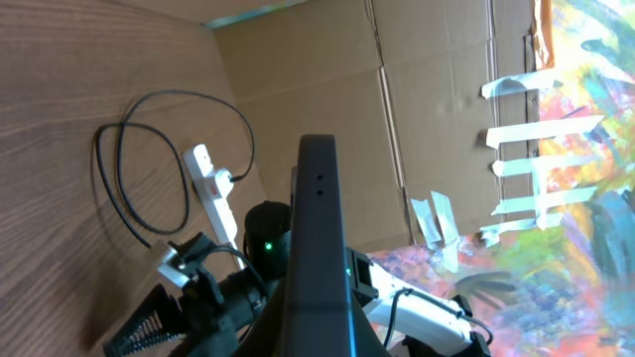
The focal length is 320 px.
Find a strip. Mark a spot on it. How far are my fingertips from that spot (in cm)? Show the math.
Where the fingertips would meet: pixel (315, 293), depth ≈ 9.5 cm
Strip: pixel (552, 128), depth ≈ 94.8 cm
Forward = object depth - fingertip depth = 94.8 - 9.5 = 85.3 cm
Right of the fingertips ≈ 69.5 cm
Down from the fingertips ≈ -18.5 cm
Distance = √(forward² + right² + down²) = √(85.3² + 69.5² + (-18.5)²) = 111.6 cm
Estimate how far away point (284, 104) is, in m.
0.956
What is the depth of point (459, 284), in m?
1.146
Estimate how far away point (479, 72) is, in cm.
90.3
